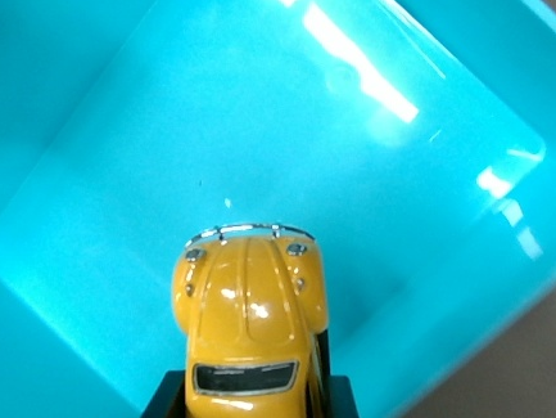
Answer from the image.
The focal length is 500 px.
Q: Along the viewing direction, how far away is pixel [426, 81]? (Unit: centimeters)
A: 27.3 cm
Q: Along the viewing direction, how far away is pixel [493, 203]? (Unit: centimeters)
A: 27.3 cm
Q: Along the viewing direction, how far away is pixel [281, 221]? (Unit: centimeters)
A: 30.2 cm
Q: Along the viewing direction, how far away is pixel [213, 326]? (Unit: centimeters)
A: 14.4 cm
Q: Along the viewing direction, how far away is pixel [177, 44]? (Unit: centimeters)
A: 29.7 cm
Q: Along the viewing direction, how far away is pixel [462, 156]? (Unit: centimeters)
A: 27.4 cm
